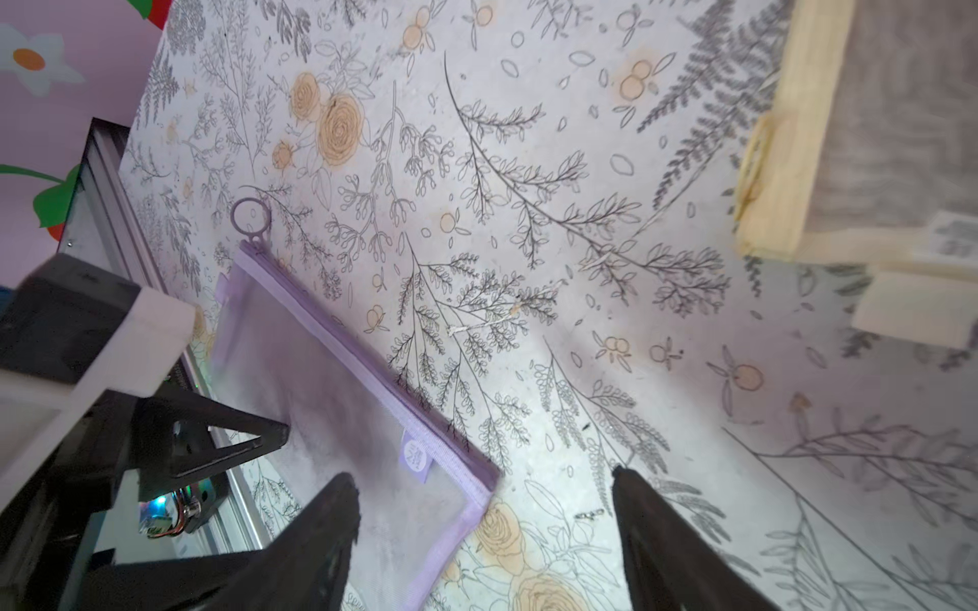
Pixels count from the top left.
> Determine whether the lilac pouch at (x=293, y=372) is within 10 centimeters of the end-effector fingertips.
no
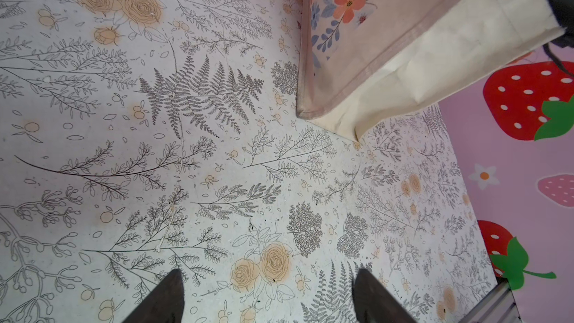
> Determine whether the bag at (x=417, y=19) is within 57 centimeters of the end-effector fingertips.
yes
